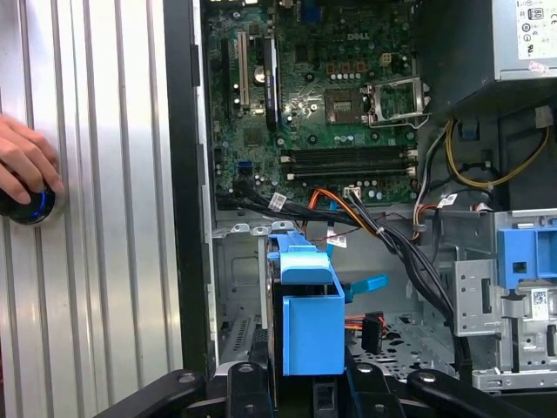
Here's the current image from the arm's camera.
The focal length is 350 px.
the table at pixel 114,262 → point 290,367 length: 390 millimeters
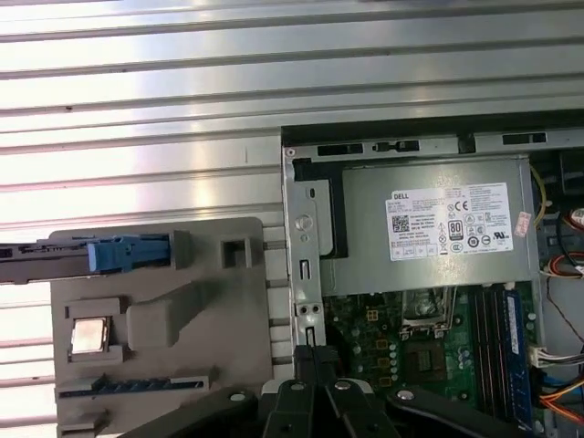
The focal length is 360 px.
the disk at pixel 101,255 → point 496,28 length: 452 millimeters
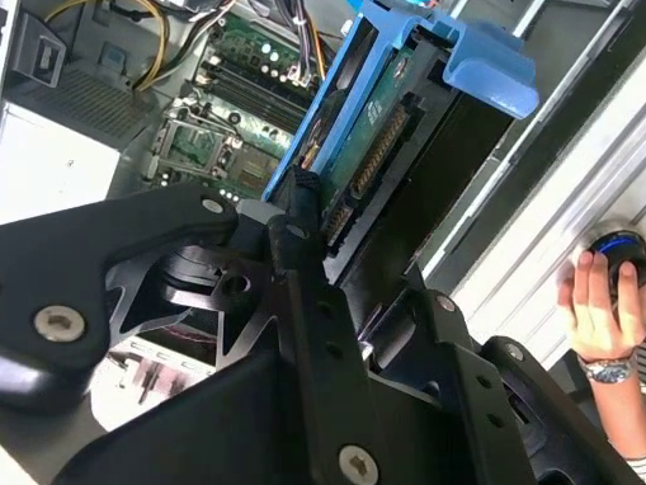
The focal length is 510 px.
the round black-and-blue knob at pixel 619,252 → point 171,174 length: 462 millimeters
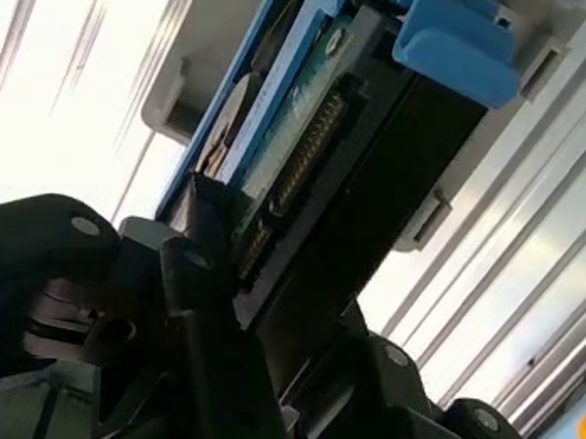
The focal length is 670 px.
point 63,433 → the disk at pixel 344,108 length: 1628 millimeters
